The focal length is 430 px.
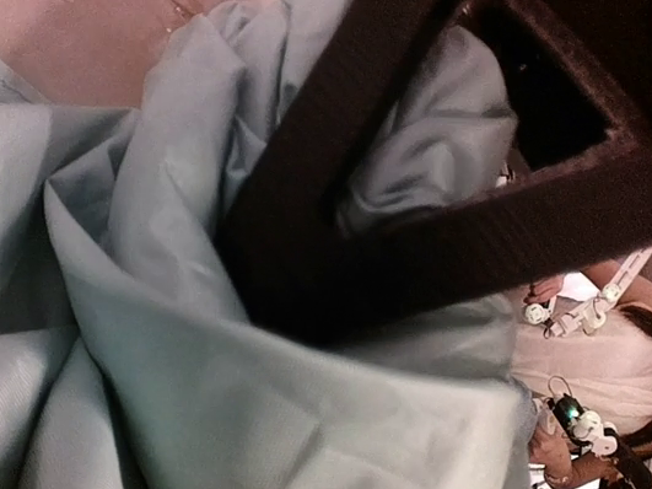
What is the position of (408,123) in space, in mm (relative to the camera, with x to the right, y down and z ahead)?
(13, -19, 66)

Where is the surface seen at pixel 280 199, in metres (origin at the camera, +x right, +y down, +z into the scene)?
(-0.007, -0.007, 0.067)

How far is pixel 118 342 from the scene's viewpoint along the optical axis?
61 millimetres

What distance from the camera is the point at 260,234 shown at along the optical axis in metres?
0.068

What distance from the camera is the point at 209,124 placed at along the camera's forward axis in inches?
2.79

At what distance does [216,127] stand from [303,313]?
0.035 meters

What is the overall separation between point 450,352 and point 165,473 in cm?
5.0

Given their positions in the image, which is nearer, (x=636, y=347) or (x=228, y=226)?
(x=228, y=226)

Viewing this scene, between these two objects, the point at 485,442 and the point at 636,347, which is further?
the point at 636,347

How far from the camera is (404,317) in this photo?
0.065 m

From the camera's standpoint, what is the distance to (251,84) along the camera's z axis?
7.5 cm

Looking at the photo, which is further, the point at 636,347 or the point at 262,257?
the point at 636,347

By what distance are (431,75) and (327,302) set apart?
40 millimetres

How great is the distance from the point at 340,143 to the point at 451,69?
0.023 m

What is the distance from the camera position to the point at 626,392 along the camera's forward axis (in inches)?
27.39

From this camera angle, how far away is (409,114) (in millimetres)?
66

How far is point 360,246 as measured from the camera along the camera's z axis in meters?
0.064

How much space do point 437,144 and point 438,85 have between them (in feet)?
0.036

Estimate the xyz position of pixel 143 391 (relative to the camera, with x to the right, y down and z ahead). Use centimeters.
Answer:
(-2.8, 2.3, 6.0)

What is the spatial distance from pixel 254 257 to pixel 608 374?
910 millimetres

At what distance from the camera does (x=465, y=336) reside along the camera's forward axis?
0.215ft
